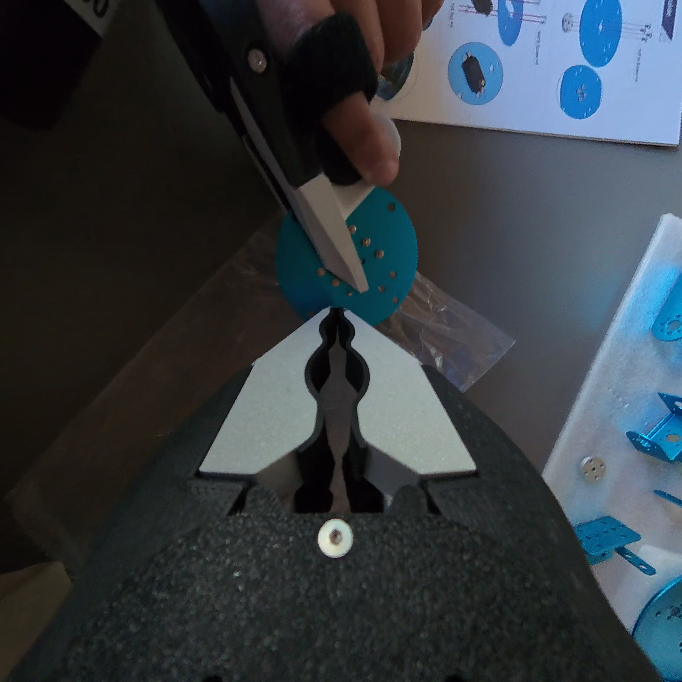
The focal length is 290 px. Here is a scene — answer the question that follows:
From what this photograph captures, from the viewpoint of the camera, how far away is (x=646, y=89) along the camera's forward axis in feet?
0.692

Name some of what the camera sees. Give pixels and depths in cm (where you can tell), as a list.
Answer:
- dark table [517, 221]: 20.9 cm
- white tray [605, 424]: 22.6 cm
- clear plastic bag [454, 332]
- printed sheet [553, 66]: 20.2 cm

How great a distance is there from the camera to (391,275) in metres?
0.159

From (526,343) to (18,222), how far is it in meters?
0.343

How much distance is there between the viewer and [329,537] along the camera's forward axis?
0.170ft

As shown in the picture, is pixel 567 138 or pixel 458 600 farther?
pixel 567 138

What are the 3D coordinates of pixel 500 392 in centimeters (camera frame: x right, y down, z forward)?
(12.1, 3.9, 21.7)

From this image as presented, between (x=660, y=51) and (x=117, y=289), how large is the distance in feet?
1.367

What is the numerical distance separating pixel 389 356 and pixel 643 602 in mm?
326

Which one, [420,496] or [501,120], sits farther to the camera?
[501,120]

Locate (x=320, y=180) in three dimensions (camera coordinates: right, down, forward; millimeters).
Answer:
(-8, -66, 118)

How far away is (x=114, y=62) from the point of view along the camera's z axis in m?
0.170

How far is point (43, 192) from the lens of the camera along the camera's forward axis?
0.170 metres

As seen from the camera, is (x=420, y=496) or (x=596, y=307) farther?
(x=596, y=307)

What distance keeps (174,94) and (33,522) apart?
28.3 cm

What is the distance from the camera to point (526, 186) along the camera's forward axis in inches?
8.17

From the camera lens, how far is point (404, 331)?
0.204 metres

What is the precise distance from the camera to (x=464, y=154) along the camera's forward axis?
20.0cm
